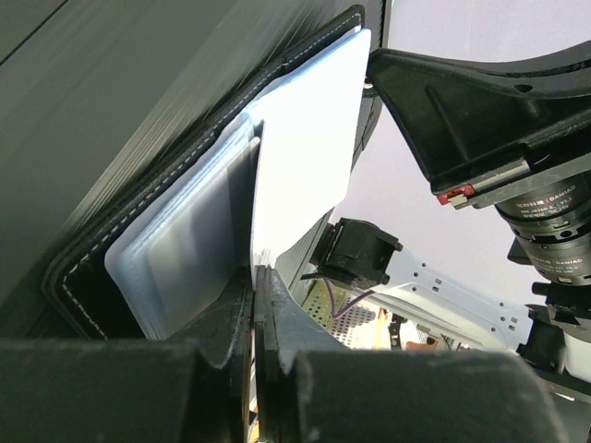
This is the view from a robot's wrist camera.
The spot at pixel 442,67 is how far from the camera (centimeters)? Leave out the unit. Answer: 21.4
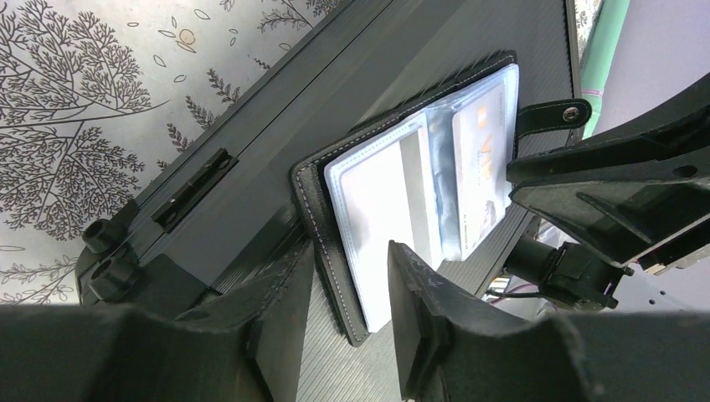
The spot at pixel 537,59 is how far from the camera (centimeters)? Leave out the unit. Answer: 23.2
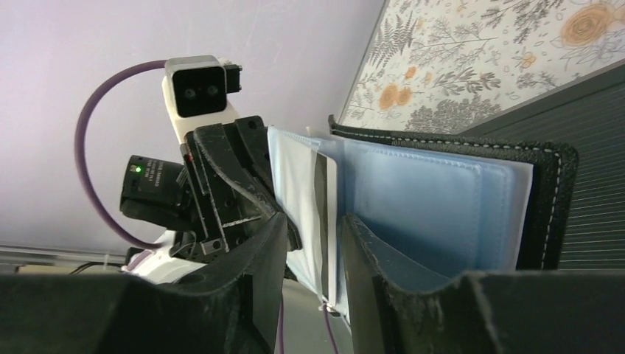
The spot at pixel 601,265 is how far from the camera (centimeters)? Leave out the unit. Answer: 16.8
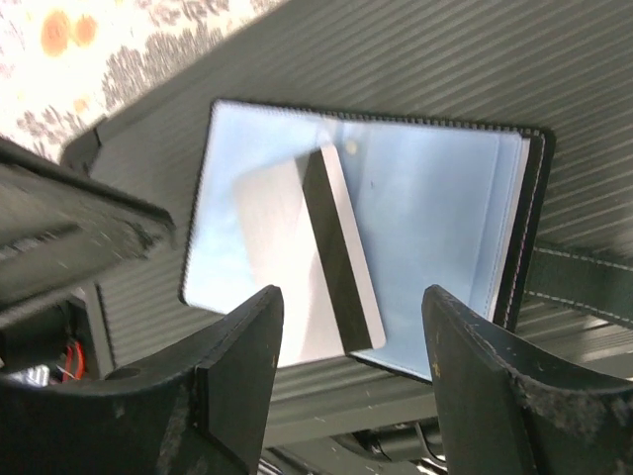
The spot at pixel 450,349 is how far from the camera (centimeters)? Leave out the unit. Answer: 10.3
